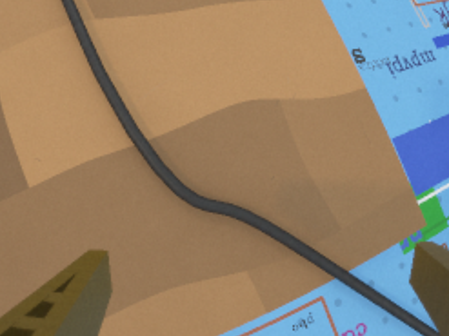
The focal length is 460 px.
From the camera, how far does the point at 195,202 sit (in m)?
0.173

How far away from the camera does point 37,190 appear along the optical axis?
163 mm

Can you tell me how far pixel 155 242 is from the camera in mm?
171

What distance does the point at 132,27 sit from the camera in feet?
0.618

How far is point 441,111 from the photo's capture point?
22.6cm

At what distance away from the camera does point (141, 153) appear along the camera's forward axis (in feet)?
0.571

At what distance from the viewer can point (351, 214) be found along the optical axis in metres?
0.196

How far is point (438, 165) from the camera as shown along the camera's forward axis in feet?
0.712

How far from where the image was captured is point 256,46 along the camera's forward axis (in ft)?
0.667
